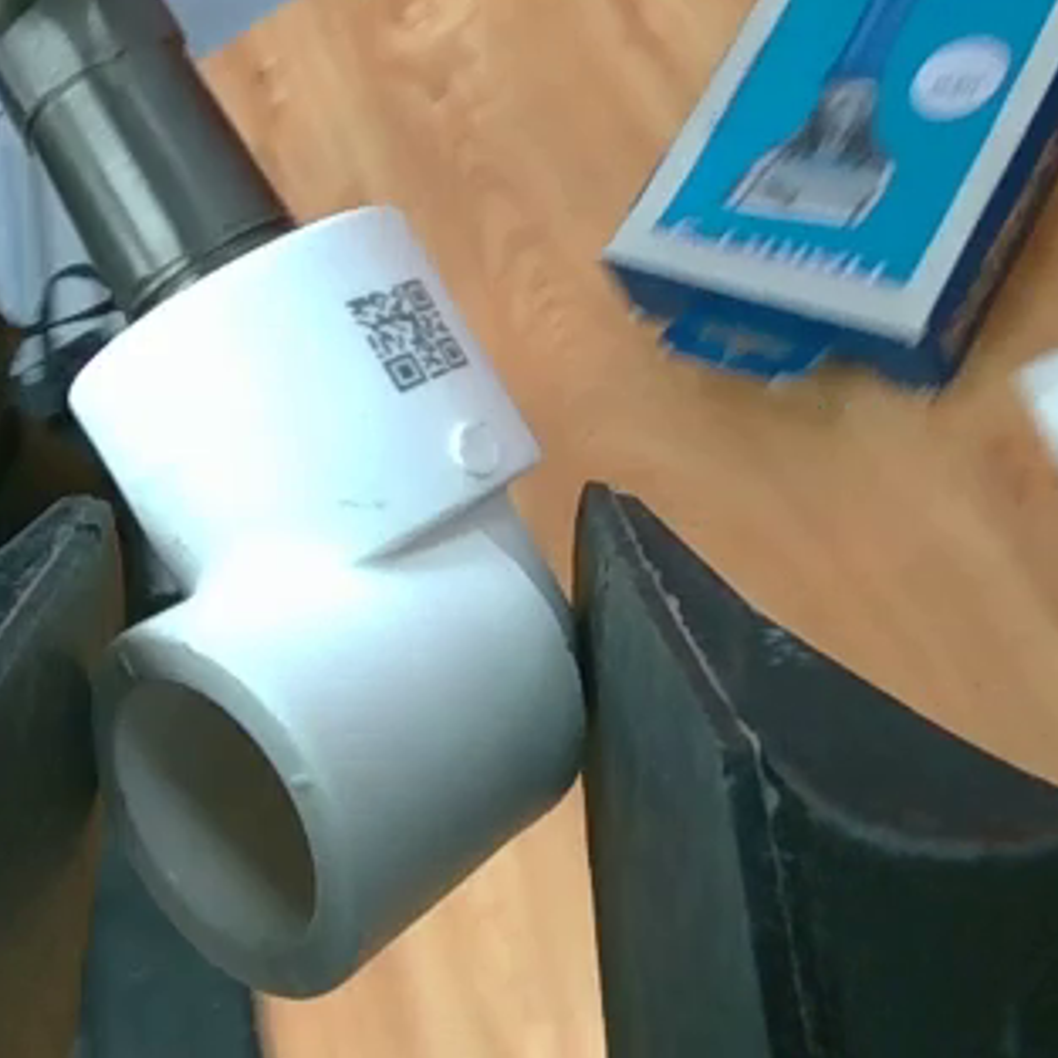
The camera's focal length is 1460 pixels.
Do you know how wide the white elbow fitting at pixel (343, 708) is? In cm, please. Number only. 4
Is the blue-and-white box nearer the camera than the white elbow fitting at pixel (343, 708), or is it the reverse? white elbow fitting
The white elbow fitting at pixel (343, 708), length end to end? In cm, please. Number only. 6
